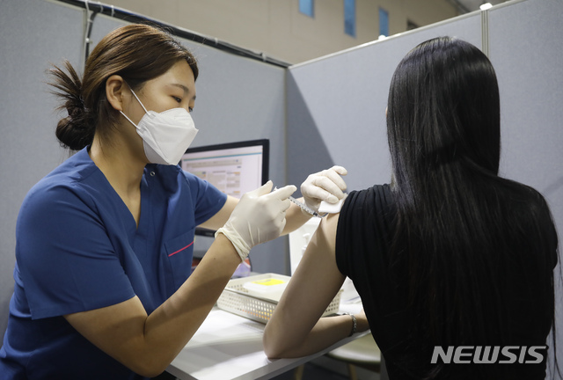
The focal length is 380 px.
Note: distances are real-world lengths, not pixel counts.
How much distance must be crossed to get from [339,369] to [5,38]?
1.78 metres

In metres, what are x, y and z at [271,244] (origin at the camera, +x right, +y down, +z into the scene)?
(-0.05, 0.29, 2.02)

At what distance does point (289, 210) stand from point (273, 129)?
91 centimetres

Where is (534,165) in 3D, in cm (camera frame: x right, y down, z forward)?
(85, -8, 129)

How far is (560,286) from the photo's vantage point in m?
1.24

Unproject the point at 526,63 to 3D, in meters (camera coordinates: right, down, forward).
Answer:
(0.83, -0.43, 1.29)

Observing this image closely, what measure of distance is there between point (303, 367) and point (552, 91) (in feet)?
4.32

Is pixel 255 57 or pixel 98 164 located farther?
pixel 255 57

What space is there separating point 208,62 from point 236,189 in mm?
637

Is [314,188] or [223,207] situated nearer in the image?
[314,188]

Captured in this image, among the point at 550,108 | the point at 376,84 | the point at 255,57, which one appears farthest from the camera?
the point at 255,57

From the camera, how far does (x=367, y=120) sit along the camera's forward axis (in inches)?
67.3

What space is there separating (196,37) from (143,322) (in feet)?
4.38

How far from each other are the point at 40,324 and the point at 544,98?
1559 mm

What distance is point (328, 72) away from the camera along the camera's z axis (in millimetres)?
1851

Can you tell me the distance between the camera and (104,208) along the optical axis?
0.83 metres

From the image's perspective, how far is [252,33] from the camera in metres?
3.11

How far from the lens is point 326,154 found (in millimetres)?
1876

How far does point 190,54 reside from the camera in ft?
3.26

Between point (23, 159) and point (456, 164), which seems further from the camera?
point (23, 159)

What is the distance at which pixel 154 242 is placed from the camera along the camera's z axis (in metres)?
0.98

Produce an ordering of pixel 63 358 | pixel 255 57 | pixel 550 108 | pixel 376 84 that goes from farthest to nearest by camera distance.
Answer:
pixel 255 57 → pixel 376 84 → pixel 550 108 → pixel 63 358

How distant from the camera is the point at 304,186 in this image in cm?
97
